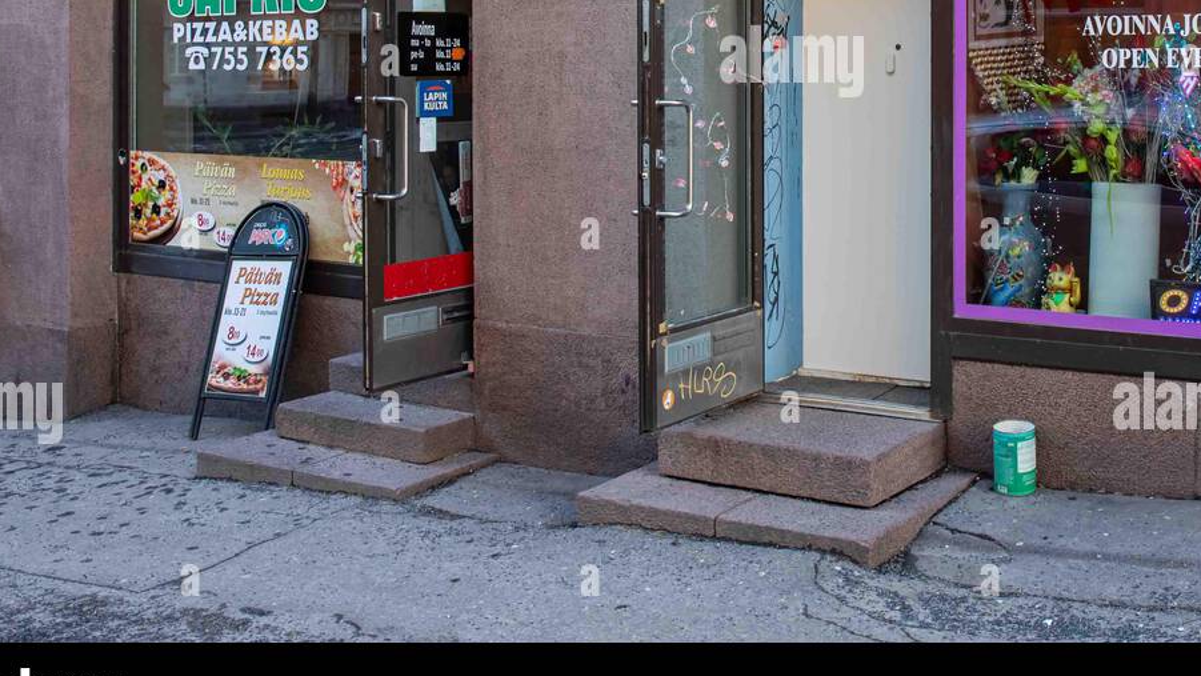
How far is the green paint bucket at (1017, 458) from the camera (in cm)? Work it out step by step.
Endpoints: (1014, 419), (1014, 496)
Actual size ≈ 32.3 cm
Apparent size = 496 − 419 = 77 px
Focal length ≈ 1550 px
Depth = focal length × actual size / apparent size = 1550 × 32.3 / 77 = 650.2 cm
